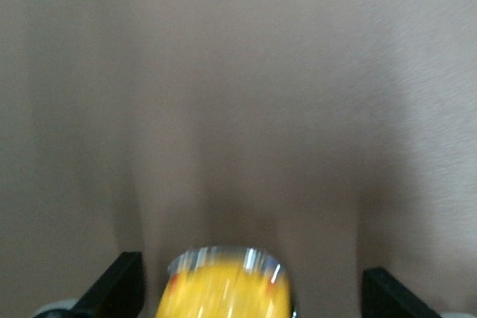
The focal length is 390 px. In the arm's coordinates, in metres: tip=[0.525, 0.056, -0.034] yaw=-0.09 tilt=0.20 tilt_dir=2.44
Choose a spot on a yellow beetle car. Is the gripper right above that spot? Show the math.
Yellow beetle car: pixel (226, 296)
Where the gripper would land: (258, 258)
Gap right in the image ~ 0.002 m
Gap up in the image ~ 0.006 m (measured parallel to the ground, though from here the point appears below the landing spot)
Image right, in the arm's axes = (cos(yaw), sin(yaw)) = (cos(-0.09), sin(-0.09)) = (0.996, -0.090)
Image up, in the arm's axes = (-sin(yaw), cos(yaw)) = (0.090, 0.996)
Move = gap right * image right + gap up * image up = 0.002 * (0.996, -0.090) + 0.006 * (0.090, 0.996) = (0.003, 0.006) m
Target = tip + move = (0.525, 0.056) + (0.003, 0.006) = (0.528, 0.062) m
Distance to move = sqrt(0.003**2 + 0.006**2) = 0.007 m
Lined up (within 0.02 m)? 0.007 < 0.02, so yes
